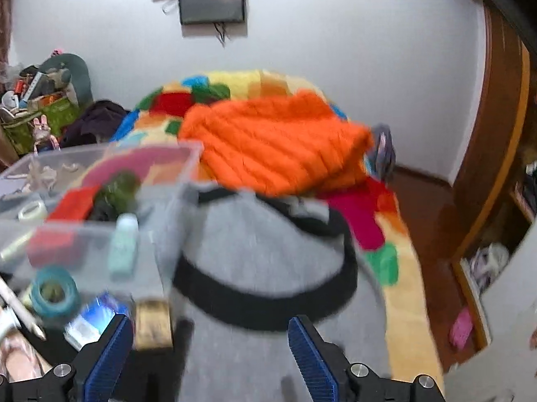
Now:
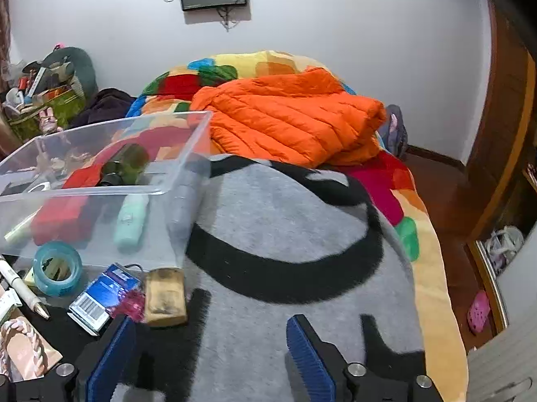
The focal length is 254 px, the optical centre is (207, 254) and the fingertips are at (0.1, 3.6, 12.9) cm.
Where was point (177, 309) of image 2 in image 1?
[163, 337]
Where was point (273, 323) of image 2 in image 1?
[250, 349]
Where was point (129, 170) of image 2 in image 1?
[121, 195]
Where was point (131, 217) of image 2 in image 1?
[122, 245]
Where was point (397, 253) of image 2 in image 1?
[371, 284]
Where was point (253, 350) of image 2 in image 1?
[233, 373]
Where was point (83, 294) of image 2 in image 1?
[78, 318]
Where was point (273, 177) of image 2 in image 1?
[257, 209]
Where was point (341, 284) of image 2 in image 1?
[314, 315]
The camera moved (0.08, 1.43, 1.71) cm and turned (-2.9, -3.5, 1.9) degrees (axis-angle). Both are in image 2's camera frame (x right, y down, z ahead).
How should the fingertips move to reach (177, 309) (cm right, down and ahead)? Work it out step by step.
Same point in image 1: (163, 337)
Lens distortion: too large to triangulate
Depth ≈ 14.6 cm
Right of the camera = (x − centre x) × depth ÷ focal length = (177 − 207) × 14.6 ÷ 254 = -1.7 cm
Down from the camera = (y − centre y) × depth ÷ focal length = (309 − 254) × 14.6 ÷ 254 = 3.2 cm
Offset = (right, down, depth) − fingertips = (-1.7, 3.2, 14.6) − (0.1, 3.6, 12.9) = (-1.8, -0.4, 1.7) cm
Is that point where the fingertips would close? no
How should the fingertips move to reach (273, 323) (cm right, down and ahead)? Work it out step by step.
Same point in image 1: (250, 349)
Lens distortion: too large to triangulate
Depth ≈ 14.8 cm
Right of the camera ≈ 4.0 cm
Down from the camera ≈ 4.2 cm
Offset = (right, down, depth) − fingertips = (4.0, 4.2, 14.8) − (0.1, 3.6, 12.9) = (3.9, 0.6, 1.9) cm
Is that point where the fingertips would close? no
